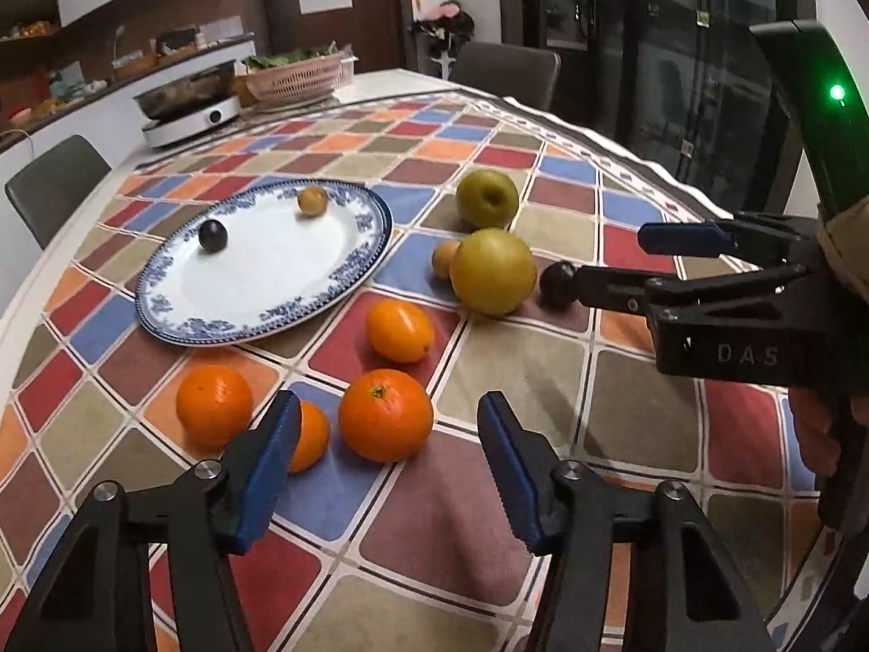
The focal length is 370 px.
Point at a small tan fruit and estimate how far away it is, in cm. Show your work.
Position in the image: (438, 262)
Opposite edges: (437, 277), (449, 240)
Size in pixels = √((449 - 437)² + (277 - 240)²) = 39 px
Real size ≈ 2.5 cm
Depth = focal length · real size / size in pixels = 370 · 2.5 / 39 = 23.7 cm
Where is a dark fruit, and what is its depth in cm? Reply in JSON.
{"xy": [212, 237], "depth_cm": 29.2}
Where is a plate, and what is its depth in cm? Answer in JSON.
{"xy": [283, 267], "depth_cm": 27.2}
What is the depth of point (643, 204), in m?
0.309
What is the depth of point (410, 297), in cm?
23.6
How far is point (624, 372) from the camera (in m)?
0.174
